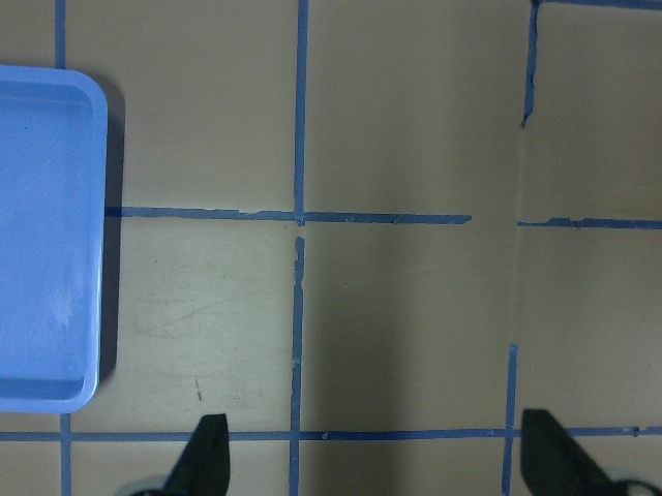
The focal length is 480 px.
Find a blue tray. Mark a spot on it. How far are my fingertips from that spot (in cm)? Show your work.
Where the fingertips would meet: pixel (370, 421), depth ≈ 16.0 cm
Blue tray: pixel (54, 111), depth ≈ 47.3 cm
Forward = object depth − fingertip depth = 47.3 − 16.0 = 31.3 cm
Right of the fingertips ≈ -29.1 cm
Down from the fingertips ≈ -19.4 cm
Total distance = √(forward² + right² + down²) = √(31.3² + (-29.1)² + (-19.4)²) = 46.9 cm
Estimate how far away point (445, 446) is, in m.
0.54
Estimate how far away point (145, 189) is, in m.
0.49
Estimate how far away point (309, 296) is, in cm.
51.1
